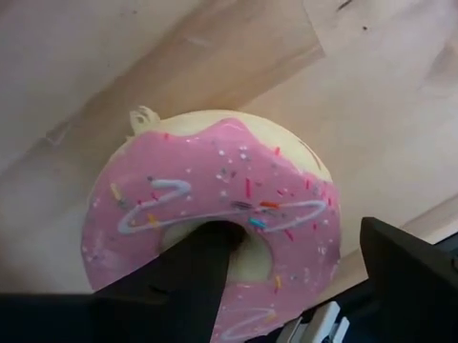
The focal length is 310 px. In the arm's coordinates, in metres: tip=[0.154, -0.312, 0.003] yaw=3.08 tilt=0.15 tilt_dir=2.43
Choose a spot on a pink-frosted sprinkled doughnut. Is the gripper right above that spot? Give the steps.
Pink-frosted sprinkled doughnut: at (214, 179)
Going straight down, the gripper lands at: (298, 228)
Error right in the image ~ -0.027 m
Error up in the image ~ 0.029 m
Image right, in the arm's axes = (cos(yaw), sin(yaw)) = (cos(3.08), sin(3.08)) = (-0.998, 0.062)
Image up, in the arm's axes = (-sin(yaw), cos(yaw)) = (-0.062, -0.998)
Move = error right * image right + error up * image up = -0.027 * (-0.998, 0.062) + 0.029 * (-0.062, -0.998) = (0.025, -0.031) m
Goal = tip + move = (0.154, -0.312) + (0.025, -0.031) = (0.179, -0.343) m
Length of the move = sqrt(0.025**2 + (-0.031)**2) = 0.040 m
Lined up (within 0.02 m)? 0.040 >= 0.02, so no
